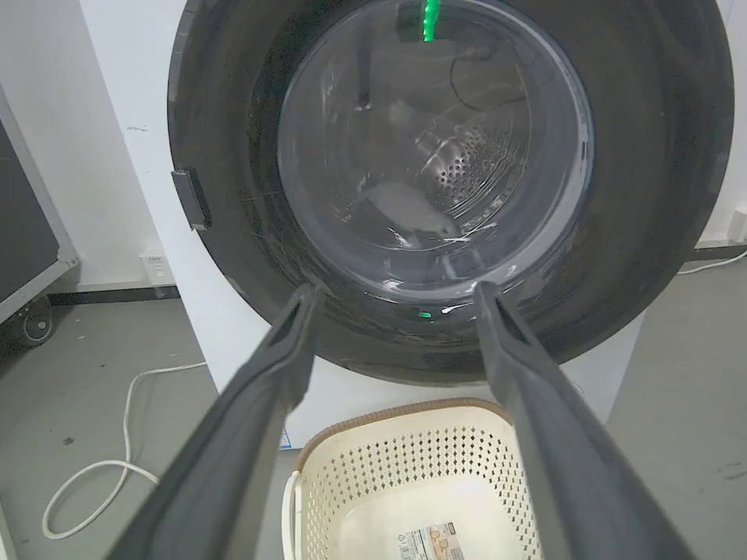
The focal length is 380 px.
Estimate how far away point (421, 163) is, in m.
0.442
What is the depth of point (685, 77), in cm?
30.0
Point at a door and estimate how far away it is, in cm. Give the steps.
Location: (647, 155)
Edge pixels: (179, 193), (718, 193)
Apparent size = 718 - 179 = 539 px
True size ≈ 49.2 cm
Distance = focal length * true size / apparent size = 380 * 49.2 / 539 = 34.7 cm
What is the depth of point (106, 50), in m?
0.334
